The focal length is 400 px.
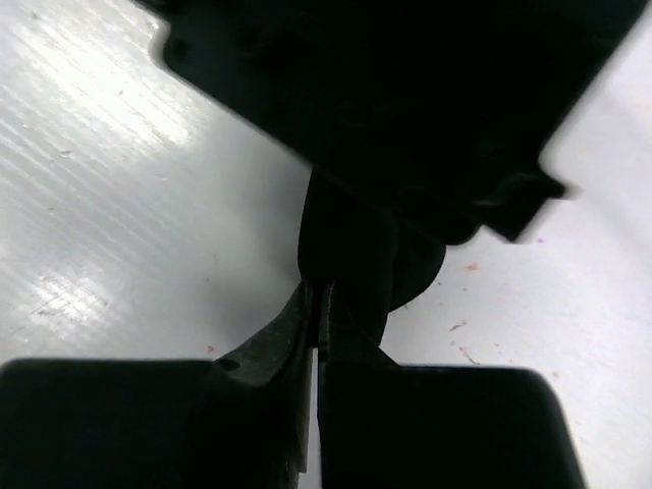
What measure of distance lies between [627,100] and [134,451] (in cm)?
26.6

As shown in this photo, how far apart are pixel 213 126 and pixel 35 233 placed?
7.0 cm

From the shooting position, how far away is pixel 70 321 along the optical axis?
0.136m

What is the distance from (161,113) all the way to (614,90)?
0.223m

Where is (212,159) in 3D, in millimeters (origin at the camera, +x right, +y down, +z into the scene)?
(-46, -31, 149)

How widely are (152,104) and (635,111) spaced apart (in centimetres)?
23.9

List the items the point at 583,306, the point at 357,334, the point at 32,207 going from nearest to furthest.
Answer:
the point at 357,334, the point at 32,207, the point at 583,306

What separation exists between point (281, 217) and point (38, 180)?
8.3cm

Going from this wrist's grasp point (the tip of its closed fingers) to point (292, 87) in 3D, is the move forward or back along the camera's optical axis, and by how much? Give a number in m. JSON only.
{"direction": "back", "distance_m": 0.090}

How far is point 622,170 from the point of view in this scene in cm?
21.0

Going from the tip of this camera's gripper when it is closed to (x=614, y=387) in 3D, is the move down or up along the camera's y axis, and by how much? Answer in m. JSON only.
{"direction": "down", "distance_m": 0.058}

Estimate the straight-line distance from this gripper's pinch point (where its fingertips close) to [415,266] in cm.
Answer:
4.0

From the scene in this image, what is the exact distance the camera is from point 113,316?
0.140 meters

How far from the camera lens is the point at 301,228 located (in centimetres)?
15.0

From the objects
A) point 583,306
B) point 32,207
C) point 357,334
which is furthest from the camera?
point 583,306

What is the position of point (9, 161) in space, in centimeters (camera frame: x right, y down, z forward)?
(-10.7, -2.7, 13.1)

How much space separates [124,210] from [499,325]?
6.55 inches

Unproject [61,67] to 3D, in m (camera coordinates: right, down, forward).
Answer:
(-0.093, -0.059, 0.135)

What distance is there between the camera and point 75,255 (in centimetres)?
13.6

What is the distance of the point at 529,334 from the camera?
192mm

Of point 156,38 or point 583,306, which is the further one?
point 583,306

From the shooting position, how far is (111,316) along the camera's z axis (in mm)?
139

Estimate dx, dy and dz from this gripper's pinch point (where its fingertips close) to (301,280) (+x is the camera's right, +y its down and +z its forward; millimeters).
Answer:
(-8, -3, 10)

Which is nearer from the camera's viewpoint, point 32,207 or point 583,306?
point 32,207

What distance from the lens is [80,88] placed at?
0.448ft

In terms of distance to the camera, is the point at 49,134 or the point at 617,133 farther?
the point at 617,133

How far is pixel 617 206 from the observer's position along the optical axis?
0.209 m
